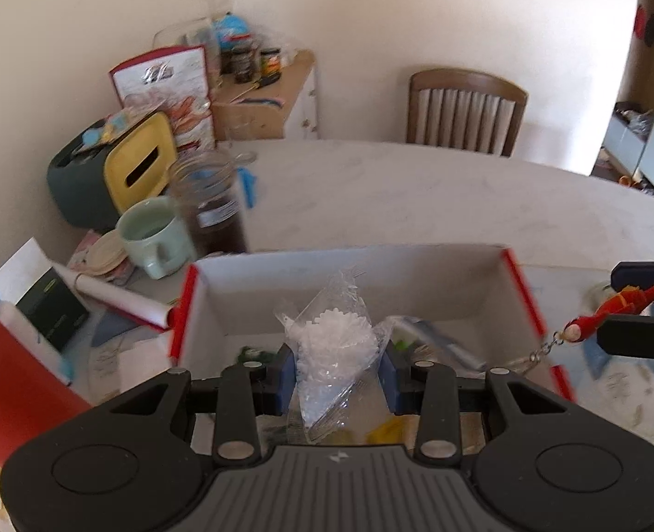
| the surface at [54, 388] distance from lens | 19.3 cm |
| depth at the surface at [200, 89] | 51.7 cm |
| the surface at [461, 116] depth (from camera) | 111.7 cm |
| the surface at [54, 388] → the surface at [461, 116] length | 132.5 cm |
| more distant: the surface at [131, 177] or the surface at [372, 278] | the surface at [131, 177] |
